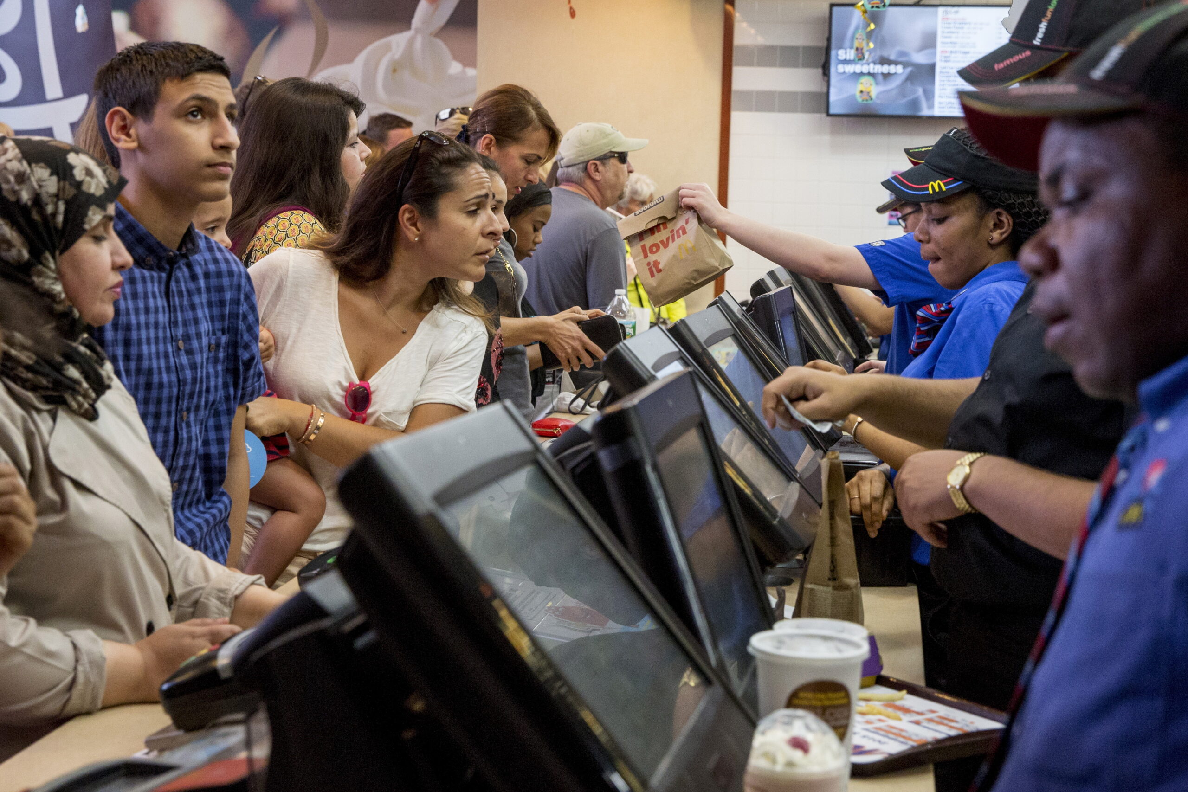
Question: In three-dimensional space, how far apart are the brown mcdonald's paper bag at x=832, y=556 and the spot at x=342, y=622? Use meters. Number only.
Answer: 0.78

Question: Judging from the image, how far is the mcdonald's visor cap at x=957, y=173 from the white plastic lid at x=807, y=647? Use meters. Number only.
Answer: 1.14

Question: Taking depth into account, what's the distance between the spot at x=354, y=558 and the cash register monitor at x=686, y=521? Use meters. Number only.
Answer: 0.44

